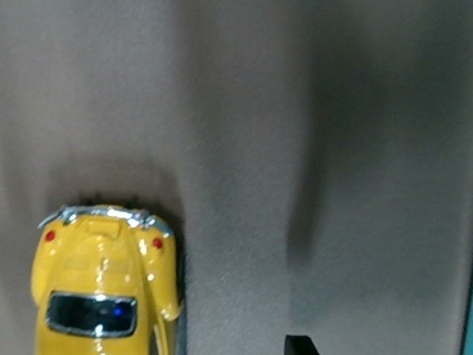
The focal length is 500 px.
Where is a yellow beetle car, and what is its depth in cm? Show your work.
Location: (104, 273)
Edges: (36, 335), (176, 331)
Size in the image = √((176 − 36)² + (335 − 331)²) = 140 px
True size ≈ 4.5 cm
Distance = focal length × true size / size in the image = 500 × 4.5 / 140 = 16.1 cm
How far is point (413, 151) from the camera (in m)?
0.138
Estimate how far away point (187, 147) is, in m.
0.147
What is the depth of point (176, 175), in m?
0.152
